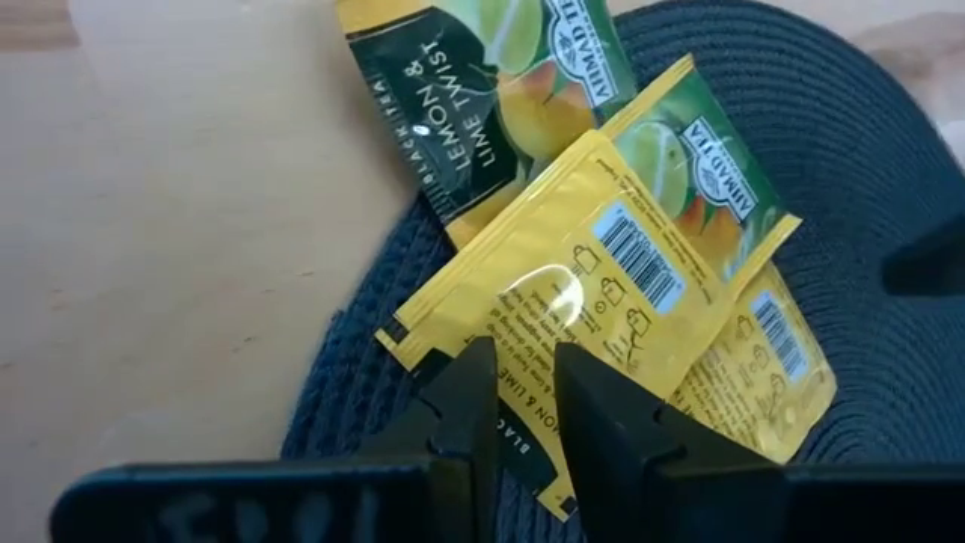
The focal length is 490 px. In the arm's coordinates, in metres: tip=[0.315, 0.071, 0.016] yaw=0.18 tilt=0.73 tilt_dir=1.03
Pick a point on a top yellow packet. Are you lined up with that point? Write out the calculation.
Top yellow packet: at (605, 258)
Spot straight below the gripper: (528, 361)
Gap right in the picture ≈ 0.019 m
Gap up in the picture ≈ 0.025 m
Picture right, in the arm's axes = (cos(yaw), sin(yaw)) = (cos(0.18), sin(0.18)) = (0.984, 0.179)
Picture up, in the arm's axes = (-sin(yaw), cos(yaw)) = (-0.179, 0.984)
Move = gap right * picture right + gap up * picture up = 0.019 * (0.984, 0.179) + 0.025 * (-0.179, 0.984) = (0.014, 0.028) m
Goal = tip + move = (0.315, 0.071) + (0.014, 0.028) = (0.329, 0.099) m
Length of the move = sqrt(0.014^2 + 0.028^2) = 0.031 m
Lined up (within 0.02 m)? 0.031 >= 0.02, so no
